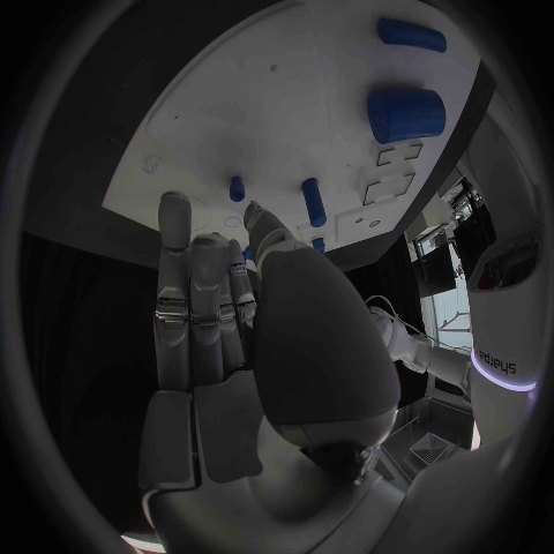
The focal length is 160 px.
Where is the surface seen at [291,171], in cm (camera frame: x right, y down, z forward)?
(1.6, -7.4, 12.5)

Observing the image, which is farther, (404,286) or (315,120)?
(404,286)

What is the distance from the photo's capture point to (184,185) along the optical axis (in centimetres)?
12.4

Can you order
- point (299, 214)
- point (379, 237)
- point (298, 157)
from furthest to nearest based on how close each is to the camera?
point (379, 237), point (299, 214), point (298, 157)

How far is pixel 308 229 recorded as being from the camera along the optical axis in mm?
245

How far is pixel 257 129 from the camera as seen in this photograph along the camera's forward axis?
0.09 meters

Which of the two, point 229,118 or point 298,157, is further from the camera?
point 298,157

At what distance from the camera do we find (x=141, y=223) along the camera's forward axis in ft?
0.48

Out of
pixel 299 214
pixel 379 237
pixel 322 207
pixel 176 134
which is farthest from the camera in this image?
pixel 379 237

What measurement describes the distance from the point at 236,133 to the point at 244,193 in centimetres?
4.2

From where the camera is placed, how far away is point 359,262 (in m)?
0.59

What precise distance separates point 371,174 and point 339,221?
0.340 feet

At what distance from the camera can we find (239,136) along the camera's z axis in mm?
87

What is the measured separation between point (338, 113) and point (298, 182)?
0.06 m

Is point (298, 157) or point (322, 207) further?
point (322, 207)

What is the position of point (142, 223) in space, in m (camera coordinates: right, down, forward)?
(-0.161, -0.052, 0.148)

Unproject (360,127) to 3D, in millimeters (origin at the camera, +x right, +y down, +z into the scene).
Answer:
(74, -101, 97)

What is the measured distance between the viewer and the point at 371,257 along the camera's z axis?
0.56 meters

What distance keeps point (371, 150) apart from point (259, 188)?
11.8 centimetres

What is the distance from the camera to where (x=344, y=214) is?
222 millimetres

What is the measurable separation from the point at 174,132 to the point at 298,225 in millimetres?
188

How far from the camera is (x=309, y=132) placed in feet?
0.30

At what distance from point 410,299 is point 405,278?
0.16 meters
